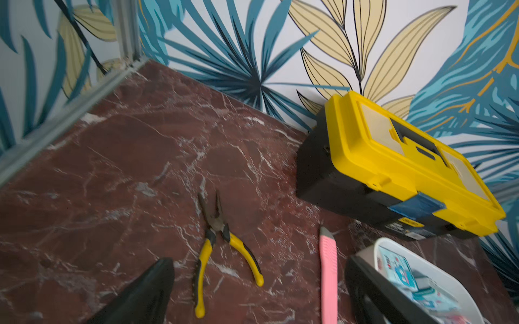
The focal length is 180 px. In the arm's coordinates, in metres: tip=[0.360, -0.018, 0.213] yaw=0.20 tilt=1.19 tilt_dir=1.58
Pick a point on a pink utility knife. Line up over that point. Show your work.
Pink utility knife: at (327, 242)
Spot straight below the gripper: (195, 294)
Offset right in the image ≈ 0.225 m
Offset up in the image ≈ 0.082 m
Image right, in the arm's axes = (cos(yaw), sin(yaw)) = (cos(0.20), sin(0.20)) = (0.980, 0.199)
Image up, in the arm's axes = (-sin(yaw), cos(yaw)) = (-0.199, 0.980)
Move = offset right × image right + offset up × image up = 0.225 × (0.980, 0.199) + 0.082 × (-0.199, 0.980) = (0.204, 0.125) m
New position = tip + move = (0.360, -0.018) + (0.204, 0.125) = (0.564, 0.107) m
Length of the move = √(0.204² + 0.125²) = 0.239 m
Lined up before the move (within 0.02 m)? 0.239 ≥ 0.02, so no
